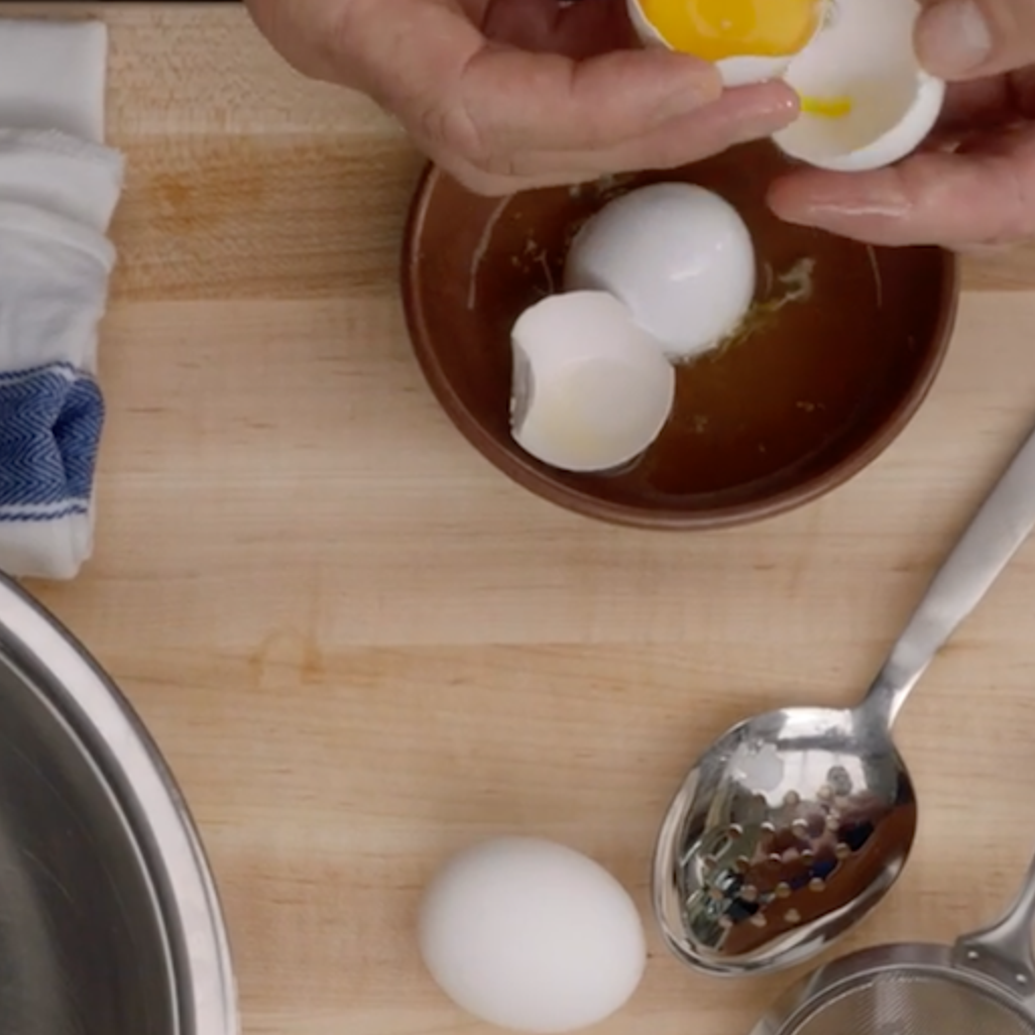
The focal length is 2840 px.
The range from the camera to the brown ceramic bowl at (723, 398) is 67 cm.
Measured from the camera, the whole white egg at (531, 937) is 61 cm away.
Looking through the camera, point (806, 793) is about 64 cm away.
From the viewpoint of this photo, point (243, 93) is 69 cm away.
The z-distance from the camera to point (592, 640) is 66 cm.
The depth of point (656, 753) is 65 cm.
